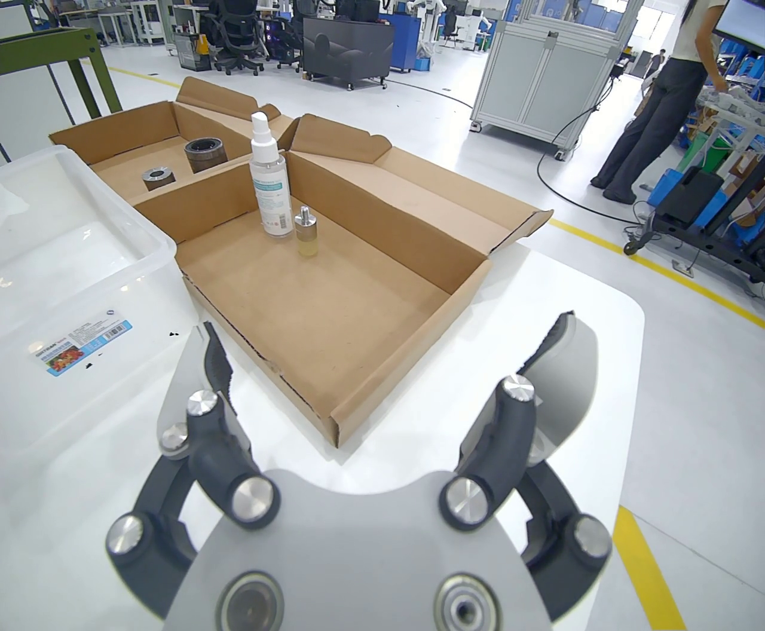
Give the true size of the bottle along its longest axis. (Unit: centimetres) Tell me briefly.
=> The longest visible dimension of the bottle is 14 cm.
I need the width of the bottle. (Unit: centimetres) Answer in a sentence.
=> To fit around the bottle, the fingers should spread 4 cm.
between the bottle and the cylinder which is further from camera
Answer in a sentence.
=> When the bottle and the cylinder are compared by camera distance, the farther is the cylinder.
